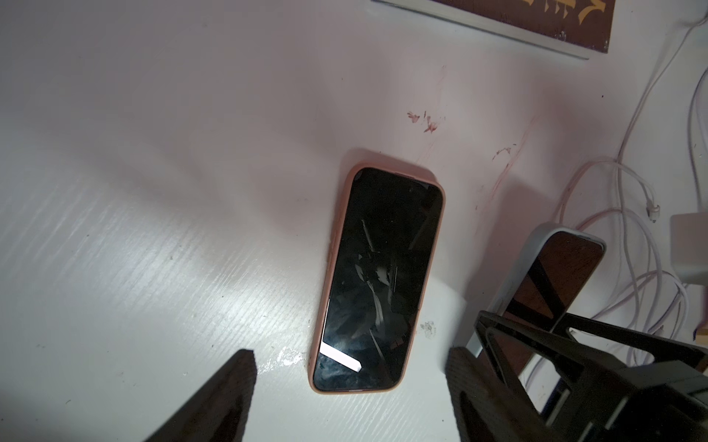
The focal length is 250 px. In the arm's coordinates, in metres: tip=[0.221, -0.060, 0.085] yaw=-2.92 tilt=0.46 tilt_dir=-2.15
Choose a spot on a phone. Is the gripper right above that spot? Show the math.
Phone: pixel (387, 221)
Where the gripper would land: (312, 281)
Gap right in the picture: about 0.050 m
Gap up in the picture: about 0.037 m
Picture right, in the arm's axes = (cos(yaw), sin(yaw)) = (cos(-2.92), sin(-2.92)) = (-0.976, -0.220)
Picture up, in the arm's axes = (-sin(yaw), cos(yaw)) = (0.220, -0.976)
Move = gap right * picture right + gap up * picture up = 0.050 * (-0.976, -0.220) + 0.037 * (0.220, -0.976) = (-0.041, -0.047) m
Target = tip + move = (0.221, -0.060) + (-0.041, -0.047) = (0.180, -0.107) m
Length of the move = sqrt((-0.041)^2 + (-0.047)^2) = 0.062 m
Lined up (within 0.02 m)? 0.062 >= 0.02, so no
